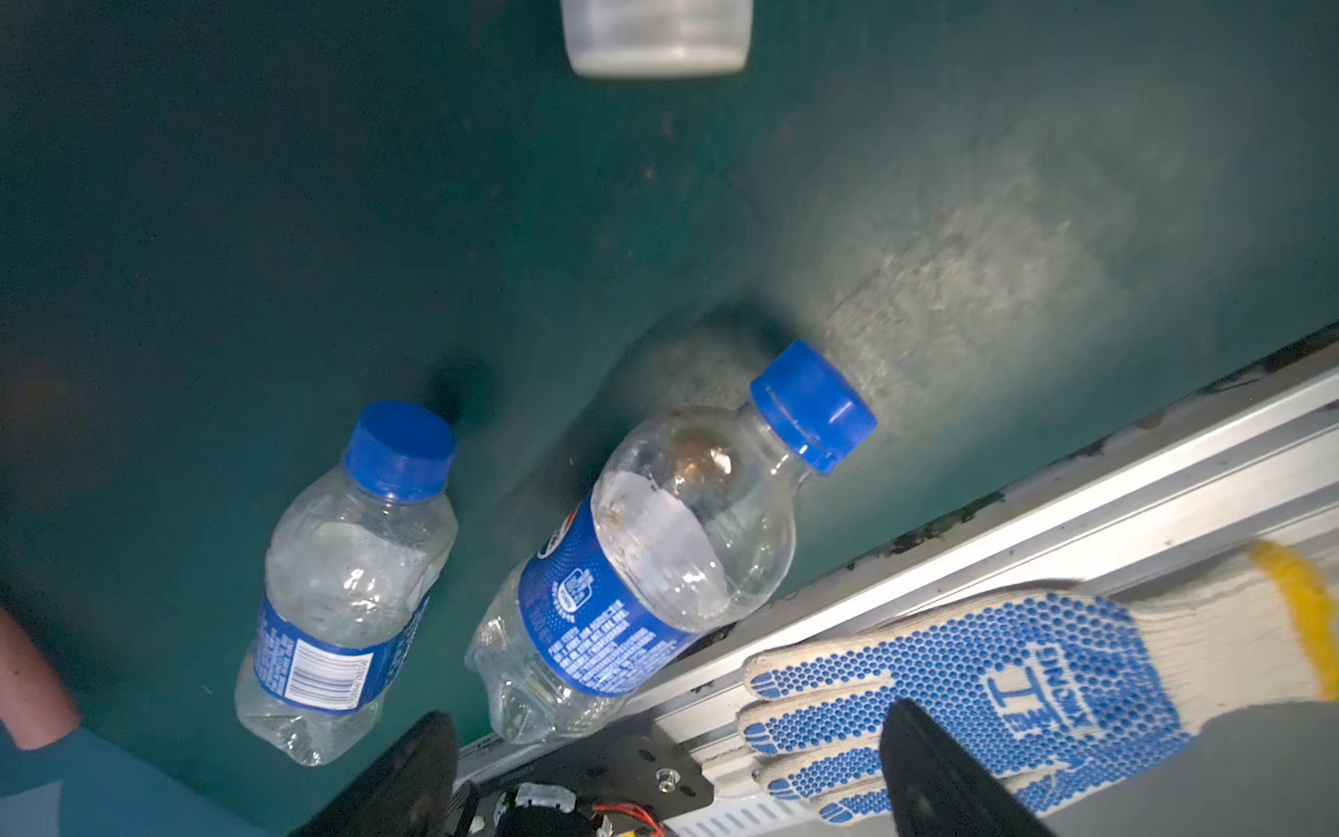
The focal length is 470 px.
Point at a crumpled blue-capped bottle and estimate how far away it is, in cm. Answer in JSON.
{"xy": [347, 579], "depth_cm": 15.1}
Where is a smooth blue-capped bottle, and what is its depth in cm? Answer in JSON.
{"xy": [637, 572], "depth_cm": 12.6}
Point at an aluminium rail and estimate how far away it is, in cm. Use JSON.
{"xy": [1086, 492], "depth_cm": 15.9}
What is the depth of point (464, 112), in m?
0.129
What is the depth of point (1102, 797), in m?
0.229
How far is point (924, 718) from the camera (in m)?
0.083
